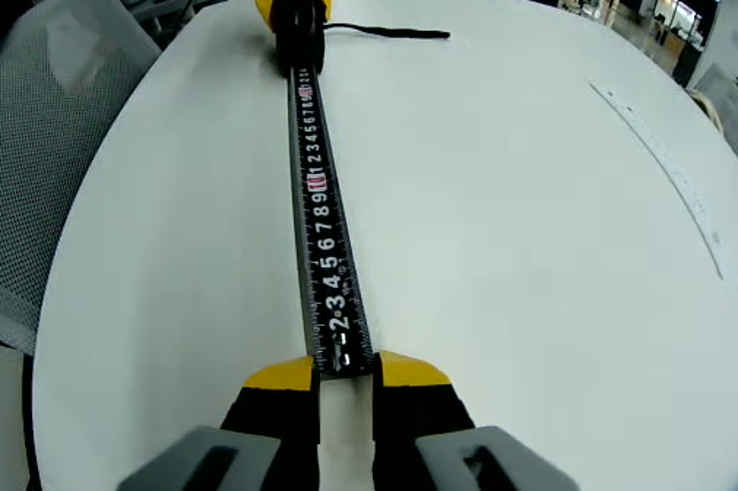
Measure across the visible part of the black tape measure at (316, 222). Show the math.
Actual span ~ 2.4 cm
Edges: (297, 226), (344, 217)
Span in the image = sqrt((344 - 297)**2 + (226 - 217)**2) = 48 px
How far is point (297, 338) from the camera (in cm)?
13.1
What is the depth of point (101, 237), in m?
0.162
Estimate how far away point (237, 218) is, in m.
0.170
